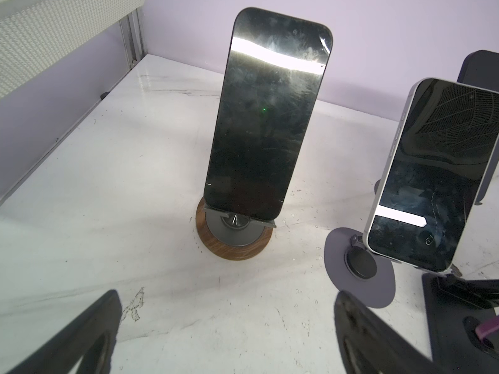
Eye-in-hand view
To reach the black phone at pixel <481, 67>, the wood-rimmed stand at pixel <236, 236> would have to move horizontally in the image, toward the right.
In image terms, the vertical direction the wood-rimmed stand at pixel <236, 236> must move to reach the black phone is up.
